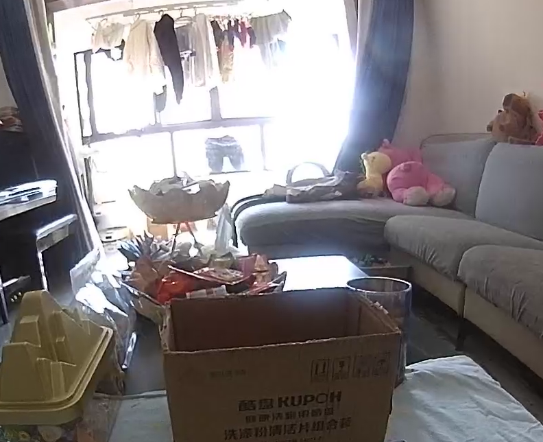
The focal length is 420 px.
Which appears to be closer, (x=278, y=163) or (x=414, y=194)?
(x=414, y=194)

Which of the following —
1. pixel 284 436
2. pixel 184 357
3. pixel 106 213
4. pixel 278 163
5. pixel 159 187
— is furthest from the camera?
pixel 278 163

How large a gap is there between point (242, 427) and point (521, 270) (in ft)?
3.596

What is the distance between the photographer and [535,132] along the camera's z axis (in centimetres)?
199.6

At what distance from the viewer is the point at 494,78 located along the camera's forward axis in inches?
89.62

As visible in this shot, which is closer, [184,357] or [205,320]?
[184,357]

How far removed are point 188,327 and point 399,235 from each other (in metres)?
1.599

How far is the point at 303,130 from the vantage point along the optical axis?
417.8cm

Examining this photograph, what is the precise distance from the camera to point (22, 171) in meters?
2.506

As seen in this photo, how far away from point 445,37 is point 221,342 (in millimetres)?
2996

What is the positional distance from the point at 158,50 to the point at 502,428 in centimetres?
347.0

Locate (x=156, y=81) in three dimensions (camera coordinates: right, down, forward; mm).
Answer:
(-916, -1231, 3396)

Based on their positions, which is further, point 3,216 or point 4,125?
point 4,125

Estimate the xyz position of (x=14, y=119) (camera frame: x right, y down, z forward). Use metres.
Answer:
(-1.665, -0.788, 2.425)

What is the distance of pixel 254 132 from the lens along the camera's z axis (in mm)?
4458

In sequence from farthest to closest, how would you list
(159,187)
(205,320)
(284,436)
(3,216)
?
(3,216)
(159,187)
(205,320)
(284,436)

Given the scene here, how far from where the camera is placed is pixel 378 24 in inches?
110.97

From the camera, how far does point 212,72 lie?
3385mm

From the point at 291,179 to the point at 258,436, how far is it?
3.749 metres

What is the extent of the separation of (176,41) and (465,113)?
2240 millimetres

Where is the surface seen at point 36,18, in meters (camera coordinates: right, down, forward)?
(-1.529, -1.552, 2.430)

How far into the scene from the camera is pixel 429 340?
61.98 inches

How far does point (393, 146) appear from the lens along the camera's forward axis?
301.3cm
